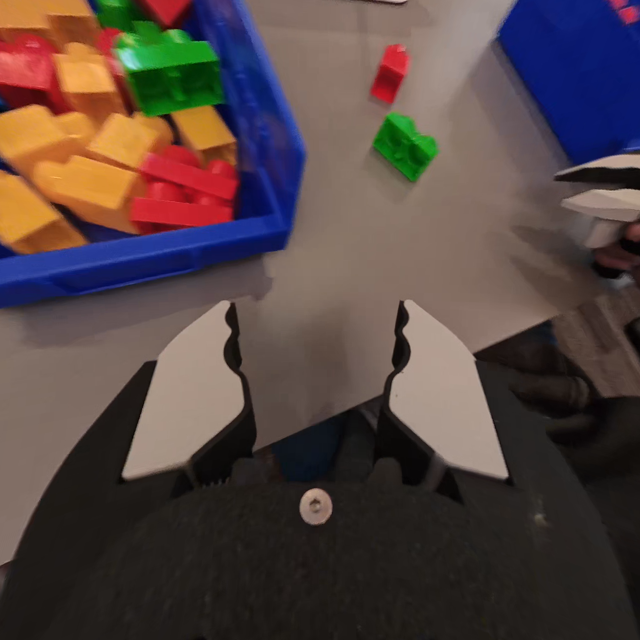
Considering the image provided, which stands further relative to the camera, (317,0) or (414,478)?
(317,0)

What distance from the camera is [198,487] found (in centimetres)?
6.4

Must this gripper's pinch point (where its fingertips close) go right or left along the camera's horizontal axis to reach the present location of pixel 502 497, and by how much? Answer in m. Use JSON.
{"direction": "right", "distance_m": 0.038}

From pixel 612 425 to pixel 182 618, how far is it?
1.391 ft

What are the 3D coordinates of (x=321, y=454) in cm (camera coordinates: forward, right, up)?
(31.0, 0.2, -15.5)

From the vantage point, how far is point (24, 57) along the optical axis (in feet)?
0.610

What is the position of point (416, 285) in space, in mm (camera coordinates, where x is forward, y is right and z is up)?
(262, 95, 33)

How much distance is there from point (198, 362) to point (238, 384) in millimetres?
18

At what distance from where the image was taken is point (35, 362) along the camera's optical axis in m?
0.172

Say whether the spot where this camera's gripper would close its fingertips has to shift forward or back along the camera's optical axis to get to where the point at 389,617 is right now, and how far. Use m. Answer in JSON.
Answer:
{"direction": "back", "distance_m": 0.106}

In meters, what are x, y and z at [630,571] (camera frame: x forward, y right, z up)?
(0.188, 0.218, -0.176)

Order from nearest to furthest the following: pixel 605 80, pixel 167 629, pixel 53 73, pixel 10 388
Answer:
pixel 167 629 → pixel 10 388 → pixel 53 73 → pixel 605 80

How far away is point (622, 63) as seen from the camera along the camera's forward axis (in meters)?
0.316

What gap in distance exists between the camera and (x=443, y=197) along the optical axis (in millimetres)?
305

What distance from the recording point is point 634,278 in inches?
12.22

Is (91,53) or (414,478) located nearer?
(414,478)

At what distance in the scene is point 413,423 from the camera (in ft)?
0.223

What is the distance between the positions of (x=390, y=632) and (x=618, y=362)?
191.5cm

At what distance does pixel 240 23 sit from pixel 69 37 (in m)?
0.171

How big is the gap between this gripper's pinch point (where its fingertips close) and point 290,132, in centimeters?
9.2

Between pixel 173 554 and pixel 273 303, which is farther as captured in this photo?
pixel 273 303

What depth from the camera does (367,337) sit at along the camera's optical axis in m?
0.234

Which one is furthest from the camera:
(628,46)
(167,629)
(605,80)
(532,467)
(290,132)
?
(605,80)

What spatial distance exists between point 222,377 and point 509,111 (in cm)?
53.4

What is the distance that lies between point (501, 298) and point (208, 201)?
0.969 ft

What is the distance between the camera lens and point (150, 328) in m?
0.194

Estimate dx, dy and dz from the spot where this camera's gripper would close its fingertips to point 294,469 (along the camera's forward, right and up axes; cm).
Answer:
(17.5, -2.9, -18.7)
